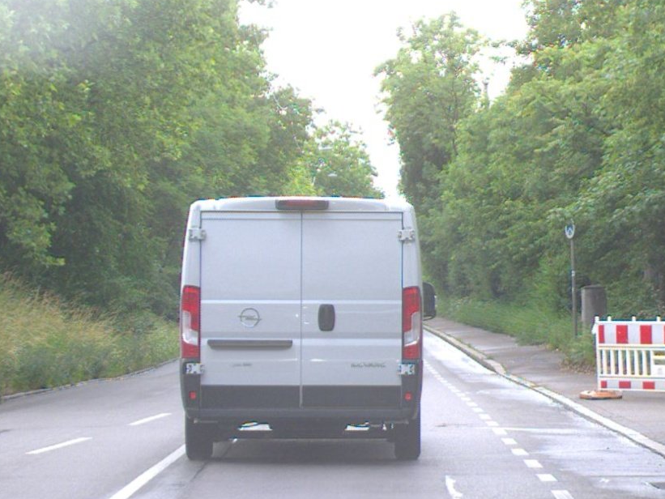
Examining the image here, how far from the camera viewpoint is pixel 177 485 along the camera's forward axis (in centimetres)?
2044

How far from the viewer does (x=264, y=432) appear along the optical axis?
23.3 m

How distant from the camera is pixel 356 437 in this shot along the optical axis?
23281 mm

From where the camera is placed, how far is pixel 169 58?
2252 inches

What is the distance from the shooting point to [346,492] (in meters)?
19.7

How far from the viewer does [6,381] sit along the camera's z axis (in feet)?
132

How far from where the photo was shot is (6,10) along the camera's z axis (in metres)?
38.5

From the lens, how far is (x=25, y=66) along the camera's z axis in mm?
39255

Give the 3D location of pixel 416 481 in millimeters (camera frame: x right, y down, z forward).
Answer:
(623, 1700, 20470)

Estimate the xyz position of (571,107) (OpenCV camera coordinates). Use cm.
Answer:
(538, -319, 6252)

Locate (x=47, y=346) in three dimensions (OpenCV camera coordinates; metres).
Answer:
(-4.60, 1.56, 44.99)

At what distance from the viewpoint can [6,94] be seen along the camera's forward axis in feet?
127
